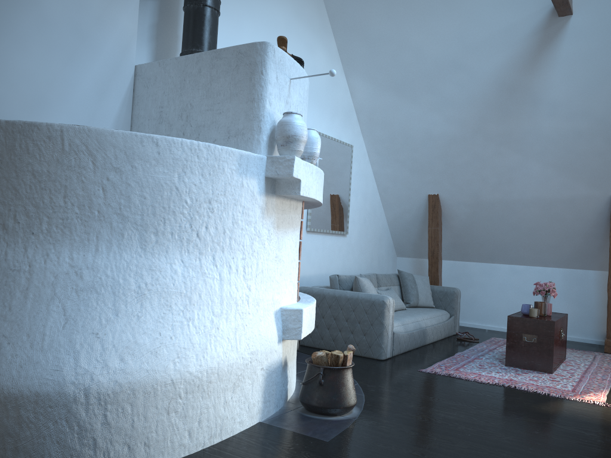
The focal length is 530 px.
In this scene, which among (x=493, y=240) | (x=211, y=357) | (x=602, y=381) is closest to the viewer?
(x=211, y=357)

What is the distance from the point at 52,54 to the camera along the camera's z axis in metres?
3.35

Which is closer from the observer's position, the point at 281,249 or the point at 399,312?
the point at 281,249

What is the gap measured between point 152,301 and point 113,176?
2.16 ft

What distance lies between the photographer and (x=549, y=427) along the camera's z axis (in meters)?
3.36

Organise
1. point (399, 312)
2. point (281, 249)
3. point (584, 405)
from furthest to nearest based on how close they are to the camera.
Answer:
point (399, 312)
point (584, 405)
point (281, 249)

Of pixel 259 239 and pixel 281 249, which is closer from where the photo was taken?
pixel 259 239

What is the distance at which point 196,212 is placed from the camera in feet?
9.41

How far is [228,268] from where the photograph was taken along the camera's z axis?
2.98m

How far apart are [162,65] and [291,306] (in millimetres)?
1912

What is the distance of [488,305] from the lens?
763 centimetres

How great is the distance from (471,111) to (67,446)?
5604mm

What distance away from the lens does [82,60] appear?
3.52 metres

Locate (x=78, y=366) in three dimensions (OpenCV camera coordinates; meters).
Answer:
(-0.98, 0.59, 2.27)

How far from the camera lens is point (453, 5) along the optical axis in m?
5.69

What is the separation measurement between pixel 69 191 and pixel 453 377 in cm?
344

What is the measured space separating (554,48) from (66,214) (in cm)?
508

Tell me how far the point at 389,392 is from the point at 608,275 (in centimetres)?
382

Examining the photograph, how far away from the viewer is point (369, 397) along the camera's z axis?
149 inches

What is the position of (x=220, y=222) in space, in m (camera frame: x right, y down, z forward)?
(-0.48, -0.04, 2.97)

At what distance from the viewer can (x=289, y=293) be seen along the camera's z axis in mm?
3564

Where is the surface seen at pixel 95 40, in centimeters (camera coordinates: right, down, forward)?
(-143, -128, 359)
